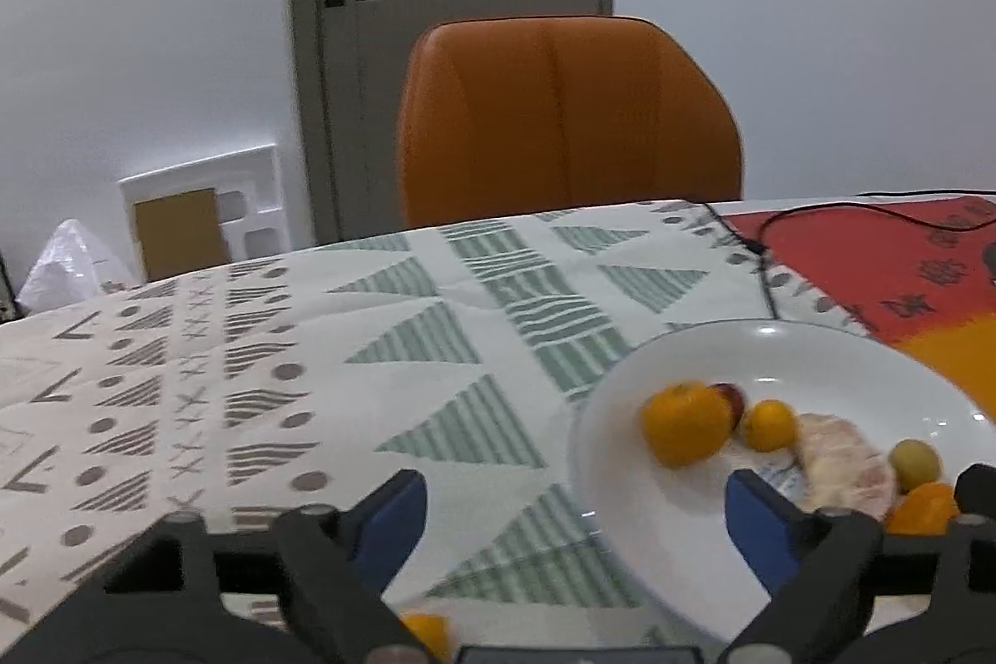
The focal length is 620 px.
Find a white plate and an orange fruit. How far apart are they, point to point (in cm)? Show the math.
White plate: pixel (661, 519), depth ≈ 24.5 cm
Orange fruit: pixel (689, 418), depth ≈ 26.4 cm
Gap across the image ≈ 4.2 cm
Depth gap = 26.4 - 24.5 = 1.9 cm
Total distance = √(gap across the image² + depth gap²) = √(4.2² + 1.9²) = 4.6 cm
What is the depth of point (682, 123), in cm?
80.4
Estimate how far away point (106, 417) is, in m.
0.285
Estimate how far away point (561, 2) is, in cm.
154.8
